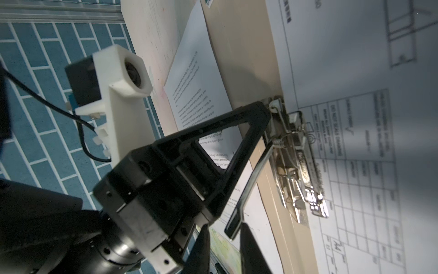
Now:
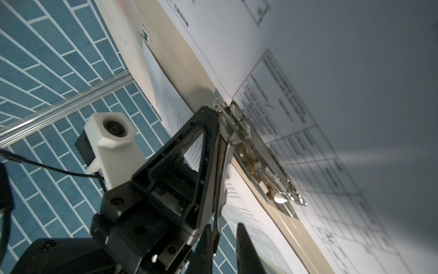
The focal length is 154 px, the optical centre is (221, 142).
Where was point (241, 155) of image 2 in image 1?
[277, 158]
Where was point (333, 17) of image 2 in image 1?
out of view
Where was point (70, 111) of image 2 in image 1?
[15, 17]
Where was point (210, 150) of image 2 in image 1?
[255, 145]
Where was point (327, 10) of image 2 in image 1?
out of view
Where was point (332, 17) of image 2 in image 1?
out of view
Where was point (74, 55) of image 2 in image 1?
out of view
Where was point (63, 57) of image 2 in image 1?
out of view
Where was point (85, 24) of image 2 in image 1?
out of view
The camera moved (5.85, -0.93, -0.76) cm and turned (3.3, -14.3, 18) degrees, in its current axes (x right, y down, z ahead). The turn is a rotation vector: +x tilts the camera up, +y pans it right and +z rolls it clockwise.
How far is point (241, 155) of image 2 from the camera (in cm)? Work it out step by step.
In image 1: (277, 158)
Lens distortion: small
Without the rotation = (277, 158) rotated by (-3.3, 14.3, -18) degrees = (330, 142)
Shift in x = 330 - 241 = 89 px
Pixels from centre = 330 - 221 = 109 px
Depth = (focal length * move right - pixels from centre * move ahead) / shift = (154 * 5.85 - 109 * (-0.76)) / 89 = (900.9 - (-82.84)) / 89 = 983.74 / 89 = 11.1 cm
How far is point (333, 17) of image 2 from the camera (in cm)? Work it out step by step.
In image 1: out of view, so can't triangulate
Depth ≈ 3.6 cm
